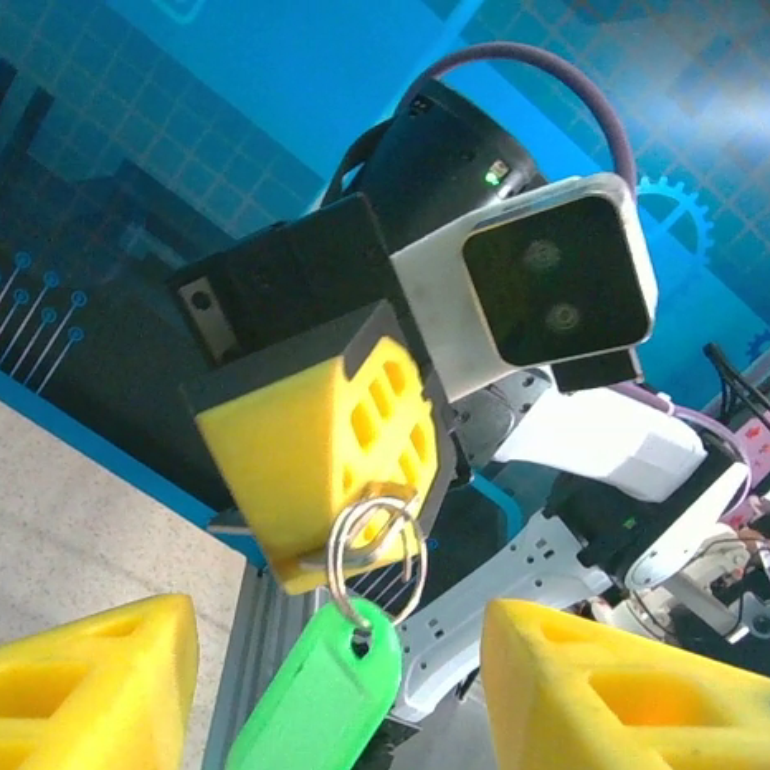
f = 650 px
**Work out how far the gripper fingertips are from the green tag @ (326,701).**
2.2 centimeters

